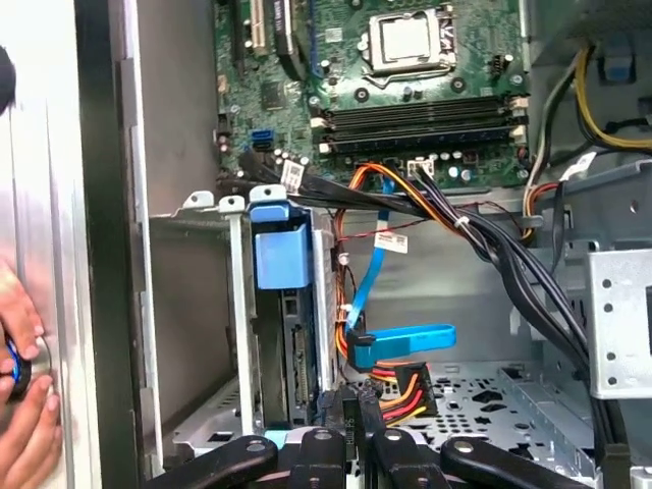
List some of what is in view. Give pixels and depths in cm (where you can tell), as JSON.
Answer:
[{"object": "motherboard", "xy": [408, 92], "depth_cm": 30.9}, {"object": "disk", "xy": [291, 336], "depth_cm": 19.1}, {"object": "multicoloured power connector", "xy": [421, 390]}]

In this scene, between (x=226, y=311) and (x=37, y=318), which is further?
(x=37, y=318)

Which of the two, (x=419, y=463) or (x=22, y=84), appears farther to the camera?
(x=22, y=84)

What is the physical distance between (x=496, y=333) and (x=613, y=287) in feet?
0.561

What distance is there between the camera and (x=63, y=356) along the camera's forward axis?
0.377 metres

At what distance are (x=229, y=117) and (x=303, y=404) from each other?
0.768 ft

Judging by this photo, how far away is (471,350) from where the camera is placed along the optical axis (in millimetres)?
327

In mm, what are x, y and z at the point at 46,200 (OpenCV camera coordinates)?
(-262, -47, 377)

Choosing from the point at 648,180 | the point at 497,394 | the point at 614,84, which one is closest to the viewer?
the point at 648,180

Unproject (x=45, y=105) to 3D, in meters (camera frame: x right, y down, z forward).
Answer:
(-0.263, -0.137, 0.377)

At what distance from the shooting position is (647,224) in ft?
0.583

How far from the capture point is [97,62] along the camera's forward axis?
180 mm

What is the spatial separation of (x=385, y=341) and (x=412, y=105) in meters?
0.190

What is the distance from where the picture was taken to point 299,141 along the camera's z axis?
326 mm

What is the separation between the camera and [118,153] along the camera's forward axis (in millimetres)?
179

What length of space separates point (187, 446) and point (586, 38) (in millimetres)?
351

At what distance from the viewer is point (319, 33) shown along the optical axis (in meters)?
0.325

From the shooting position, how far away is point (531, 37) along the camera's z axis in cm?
30.9
